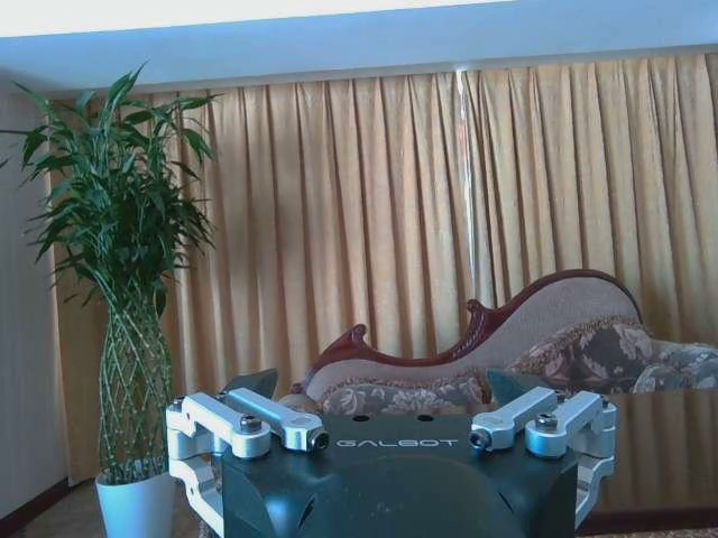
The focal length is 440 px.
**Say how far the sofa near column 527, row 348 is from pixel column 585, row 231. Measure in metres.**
roughly 1.13 m

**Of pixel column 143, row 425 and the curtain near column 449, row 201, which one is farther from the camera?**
the curtain near column 449, row 201

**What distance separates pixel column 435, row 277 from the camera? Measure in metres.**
roughly 2.68 m

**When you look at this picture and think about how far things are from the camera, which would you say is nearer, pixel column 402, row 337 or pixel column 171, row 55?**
pixel column 171, row 55

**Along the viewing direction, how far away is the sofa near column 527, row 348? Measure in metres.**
roughly 2.03 m

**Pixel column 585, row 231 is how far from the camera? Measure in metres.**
roughly 2.74 m

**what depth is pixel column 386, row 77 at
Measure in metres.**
roughly 2.72 m

